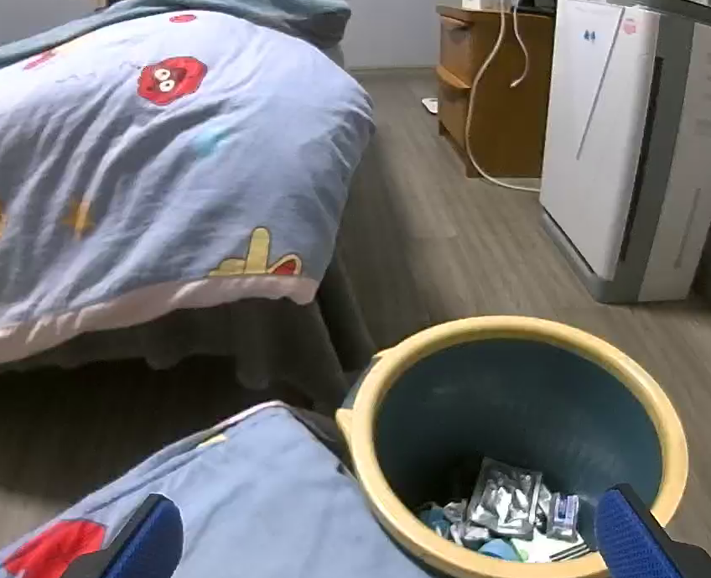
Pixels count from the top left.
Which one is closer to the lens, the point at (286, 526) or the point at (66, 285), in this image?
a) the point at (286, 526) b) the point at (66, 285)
a) the point at (286, 526)
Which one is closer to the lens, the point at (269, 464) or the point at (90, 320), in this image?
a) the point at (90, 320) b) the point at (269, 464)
b) the point at (269, 464)
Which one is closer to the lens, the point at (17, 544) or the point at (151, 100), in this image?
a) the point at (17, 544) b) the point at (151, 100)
a) the point at (17, 544)
